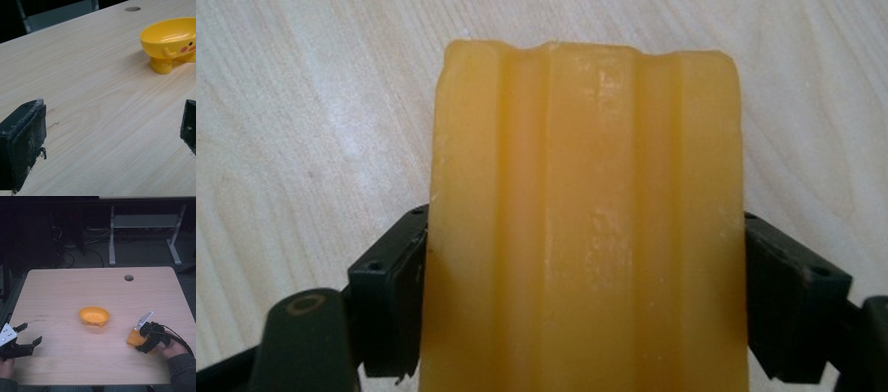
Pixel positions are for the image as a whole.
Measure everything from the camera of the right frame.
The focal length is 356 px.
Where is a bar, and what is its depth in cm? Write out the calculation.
Pixel: (588, 202)
Endpoints: (428, 216), (742, 216)
Apparent span = 742 - 428 = 314 px
Actual span ≈ 6.7 cm
Distance = focal length * actual span / apparent span = 356 * 6.7 / 314 = 7.6 cm
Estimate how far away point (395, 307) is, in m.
0.065
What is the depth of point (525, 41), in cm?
11.2
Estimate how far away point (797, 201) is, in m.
0.111
